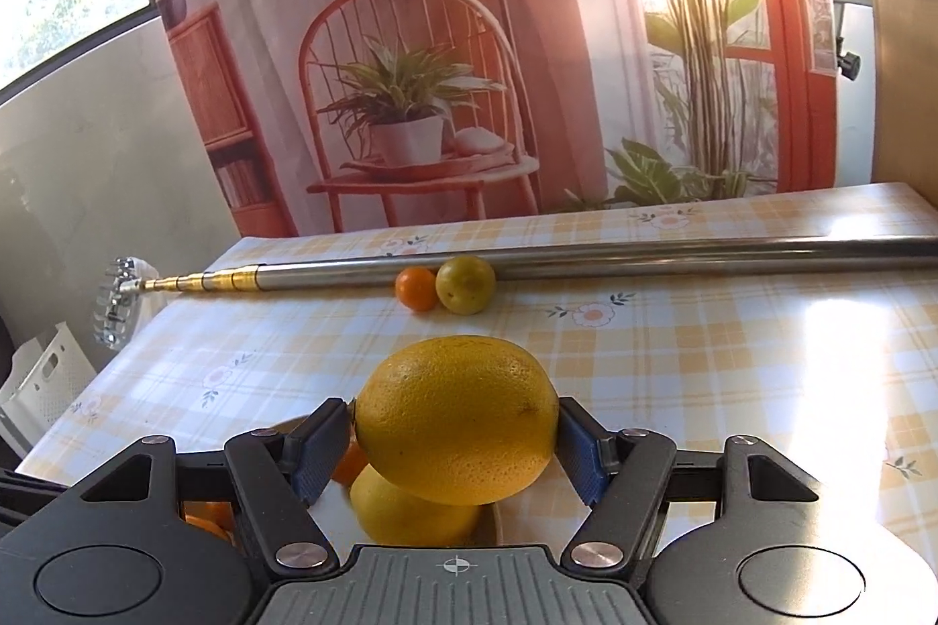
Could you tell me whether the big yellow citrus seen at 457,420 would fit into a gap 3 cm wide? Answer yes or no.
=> No
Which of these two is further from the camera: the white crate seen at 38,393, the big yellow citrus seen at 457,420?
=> The white crate
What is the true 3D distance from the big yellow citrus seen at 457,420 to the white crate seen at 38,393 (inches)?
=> About 48.9 in
